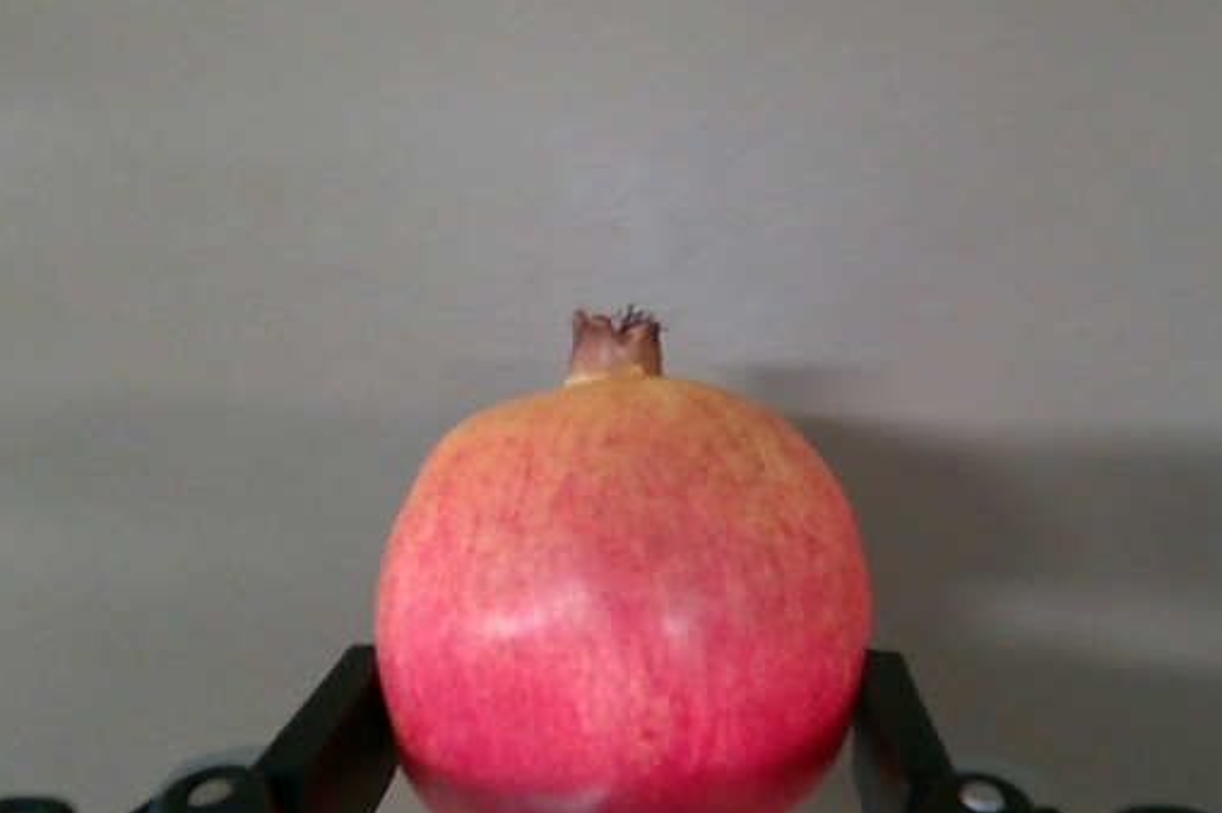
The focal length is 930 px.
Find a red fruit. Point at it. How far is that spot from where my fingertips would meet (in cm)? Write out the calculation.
Where the fingertips would meet: pixel (632, 684), depth ≈ 16.4 cm
Red fruit: pixel (626, 583), depth ≈ 11.5 cm
Forward = object depth - fingertip depth = 11.5 - 16.4 = -4.9 cm
Right of the fingertips ≈ 0.2 cm
Down from the fingertips ≈ -3.0 cm
Straight-line distance = √(forward² + right² + down²) = √((-4.9)² + 0.2² + (-3.0)²) = 5.7 cm
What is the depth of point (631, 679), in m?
0.113
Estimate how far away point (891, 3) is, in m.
0.219
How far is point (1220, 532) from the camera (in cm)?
20.0
